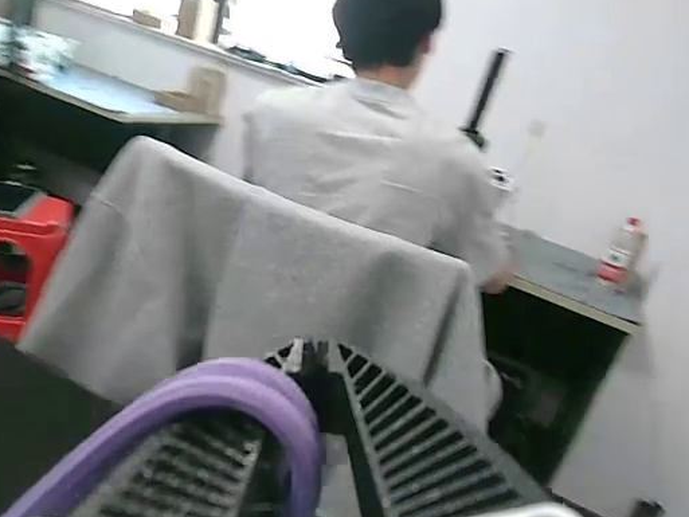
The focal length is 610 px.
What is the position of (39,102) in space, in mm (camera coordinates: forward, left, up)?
(2481, 1231, 631)

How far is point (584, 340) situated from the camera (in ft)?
5.780

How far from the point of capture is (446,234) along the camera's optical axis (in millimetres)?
994

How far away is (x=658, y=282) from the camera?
1711mm

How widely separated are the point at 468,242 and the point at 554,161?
38.99 inches

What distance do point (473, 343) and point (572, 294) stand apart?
989mm

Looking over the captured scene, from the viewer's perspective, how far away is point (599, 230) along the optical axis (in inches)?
71.81

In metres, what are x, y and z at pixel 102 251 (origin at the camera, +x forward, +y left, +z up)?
(0.805, 0.316, 0.009)

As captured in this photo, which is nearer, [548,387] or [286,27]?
[548,387]

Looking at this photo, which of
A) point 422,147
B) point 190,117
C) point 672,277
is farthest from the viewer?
point 190,117

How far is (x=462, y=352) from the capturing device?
2.181ft

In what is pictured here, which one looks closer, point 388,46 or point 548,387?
point 388,46

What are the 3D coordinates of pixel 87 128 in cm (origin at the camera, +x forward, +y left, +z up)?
(242.5, 101.4, 51.6)

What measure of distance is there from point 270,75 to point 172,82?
1.531ft

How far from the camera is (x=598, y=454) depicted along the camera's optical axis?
176.4cm

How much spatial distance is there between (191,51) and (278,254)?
2.010 metres

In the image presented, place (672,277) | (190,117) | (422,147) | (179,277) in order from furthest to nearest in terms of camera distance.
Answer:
(190,117)
(672,277)
(422,147)
(179,277)

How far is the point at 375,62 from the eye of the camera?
1.022 metres

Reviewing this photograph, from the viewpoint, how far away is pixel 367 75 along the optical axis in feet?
3.397

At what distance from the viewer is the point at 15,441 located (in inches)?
22.13

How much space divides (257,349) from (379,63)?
551mm

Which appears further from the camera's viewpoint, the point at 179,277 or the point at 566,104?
the point at 566,104

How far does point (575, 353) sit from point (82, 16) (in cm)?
245.8
